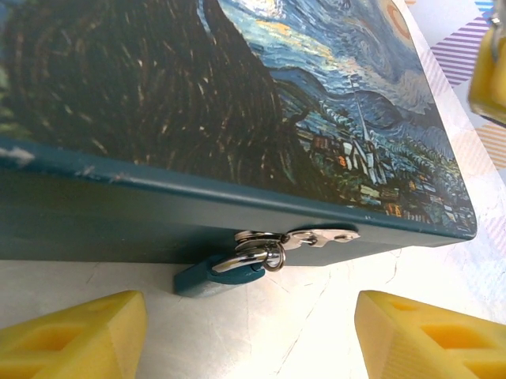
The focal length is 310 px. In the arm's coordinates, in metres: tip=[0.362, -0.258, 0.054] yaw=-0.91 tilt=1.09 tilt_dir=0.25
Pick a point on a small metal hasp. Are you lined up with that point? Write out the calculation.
Small metal hasp: pixel (319, 235)
Going straight down, the gripper lands at: (196, 318)
Gap right in the image ≈ -0.001 m
Gap up in the image ≈ 0.013 m
Image right, in the arm's axes = (cos(yaw), sin(yaw)) = (cos(-0.91), sin(-0.91)) = (0.614, -0.790)
Image up, in the arm's axes = (-sin(yaw), cos(yaw)) = (0.790, 0.614)
Move = gap right · image right + gap up · image up = -0.001 · (0.614, -0.790) + 0.013 · (0.790, 0.614) = (0.010, 0.009) m
Target = tip + move = (0.362, -0.258) + (0.010, 0.009) = (0.372, -0.249) m
Distance to move = √(0.010² + 0.009²) = 0.013 m
Lined up (within 0.02 m)? 0.013 < 0.02, so yes
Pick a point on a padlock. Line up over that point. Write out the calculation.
Padlock: pixel (206, 278)
Going straight down, the gripper lands at: (196, 318)
Gap right in the image ≈ -0.010 m, after correcting for the viewing angle (in raw pixels, the point is right of the landing spot)
Gap up in the image ≈ 0.009 m
Image right, in the arm's axes = (cos(yaw), sin(yaw)) = (cos(-0.91), sin(-0.91)) = (0.614, -0.790)
Image up, in the arm's axes = (-sin(yaw), cos(yaw)) = (0.790, 0.614)
Move = gap right · image right + gap up · image up = -0.010 · (0.614, -0.790) + 0.009 · (0.790, 0.614) = (0.001, 0.013) m
Target = tip + move = (0.362, -0.258) + (0.001, 0.013) = (0.363, -0.245) m
Distance to move = √(0.001² + 0.013²) = 0.013 m
Lined up already (within 0.02 m)? 0.013 < 0.02, so yes
